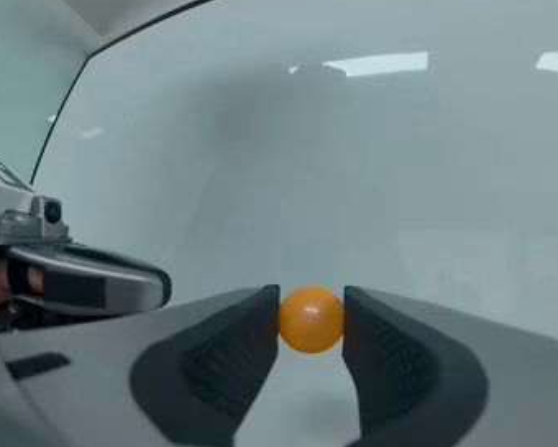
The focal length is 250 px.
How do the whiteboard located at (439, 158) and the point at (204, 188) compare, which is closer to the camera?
the whiteboard located at (439, 158)

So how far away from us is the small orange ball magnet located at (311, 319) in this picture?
around 105mm

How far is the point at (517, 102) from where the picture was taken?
around 149mm

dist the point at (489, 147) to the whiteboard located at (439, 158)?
around 49mm

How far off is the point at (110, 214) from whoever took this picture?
around 332mm

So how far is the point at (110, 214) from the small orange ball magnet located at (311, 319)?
around 344mm

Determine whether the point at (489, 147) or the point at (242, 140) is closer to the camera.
the point at (489, 147)

